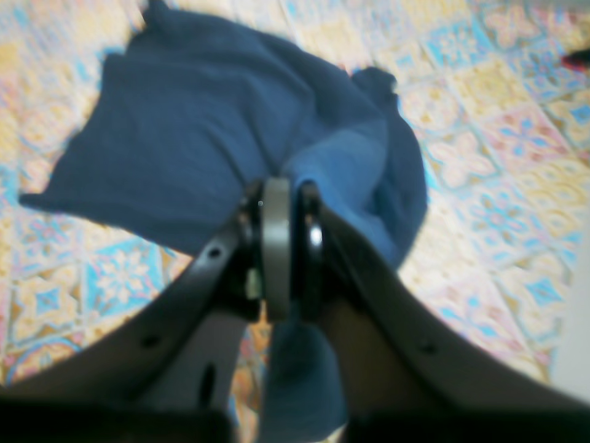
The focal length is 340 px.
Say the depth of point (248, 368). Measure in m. Roughly 0.344 m
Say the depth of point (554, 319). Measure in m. Roughly 0.353 m
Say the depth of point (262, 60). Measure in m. Roughly 0.491 m
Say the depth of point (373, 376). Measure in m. Roughly 0.067 m
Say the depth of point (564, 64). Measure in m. Roughly 0.487 m
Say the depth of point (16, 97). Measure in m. Roughly 0.503 m
